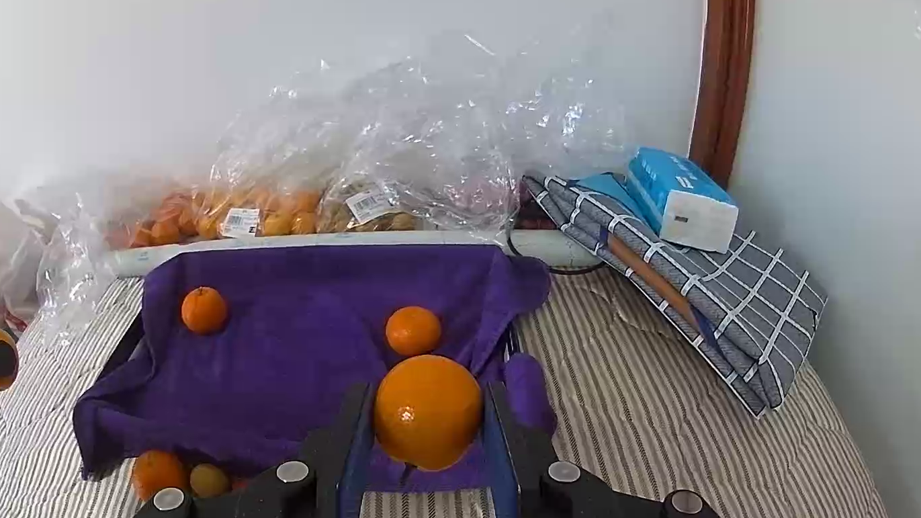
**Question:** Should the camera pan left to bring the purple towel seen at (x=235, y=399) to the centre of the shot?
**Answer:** Yes.

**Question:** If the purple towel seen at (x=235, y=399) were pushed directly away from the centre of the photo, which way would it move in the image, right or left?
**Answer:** Left.

